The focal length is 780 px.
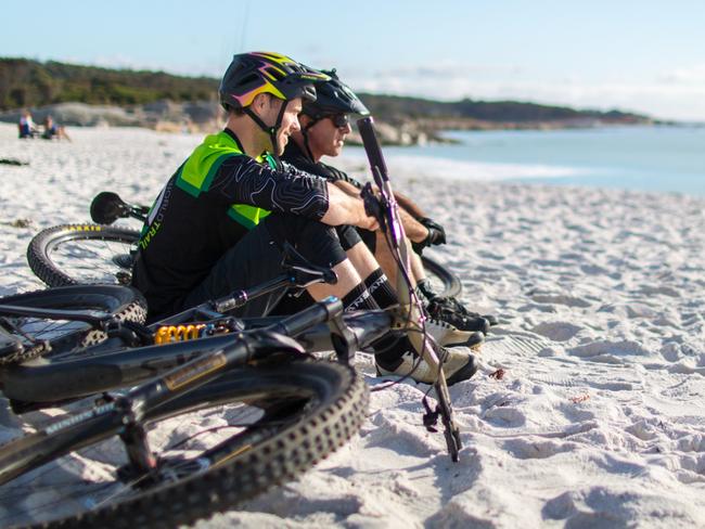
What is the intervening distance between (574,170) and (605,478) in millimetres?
30745

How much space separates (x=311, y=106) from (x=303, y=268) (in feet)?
5.65

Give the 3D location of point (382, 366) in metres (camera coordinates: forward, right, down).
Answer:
(3.79, 0.14, 0.50)

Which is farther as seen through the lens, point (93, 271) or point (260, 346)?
point (93, 271)

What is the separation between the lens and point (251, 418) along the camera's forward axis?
2502 millimetres

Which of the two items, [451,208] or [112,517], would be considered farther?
[451,208]

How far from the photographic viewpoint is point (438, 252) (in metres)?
7.83

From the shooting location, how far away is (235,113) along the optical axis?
375 centimetres

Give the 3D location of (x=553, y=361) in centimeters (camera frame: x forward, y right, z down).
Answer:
(452, 116, 56)

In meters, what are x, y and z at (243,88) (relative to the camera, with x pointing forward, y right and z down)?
(3.66, -0.51, -0.83)

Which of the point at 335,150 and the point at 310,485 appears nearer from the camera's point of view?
the point at 310,485

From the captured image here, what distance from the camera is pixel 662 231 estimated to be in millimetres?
10711

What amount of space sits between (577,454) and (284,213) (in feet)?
4.99

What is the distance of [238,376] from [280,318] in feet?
1.86

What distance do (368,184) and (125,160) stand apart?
15137 millimetres

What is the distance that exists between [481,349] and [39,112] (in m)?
35.6

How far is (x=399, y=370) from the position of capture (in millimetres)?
3756

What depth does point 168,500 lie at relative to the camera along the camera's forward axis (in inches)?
68.9

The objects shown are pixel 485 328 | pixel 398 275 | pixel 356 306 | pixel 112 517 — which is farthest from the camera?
pixel 485 328

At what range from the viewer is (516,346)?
4.76 meters

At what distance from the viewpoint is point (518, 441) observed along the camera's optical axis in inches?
122

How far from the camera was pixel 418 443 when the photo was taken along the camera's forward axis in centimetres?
302

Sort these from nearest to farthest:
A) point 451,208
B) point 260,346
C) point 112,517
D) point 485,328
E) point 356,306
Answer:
point 112,517
point 260,346
point 356,306
point 485,328
point 451,208
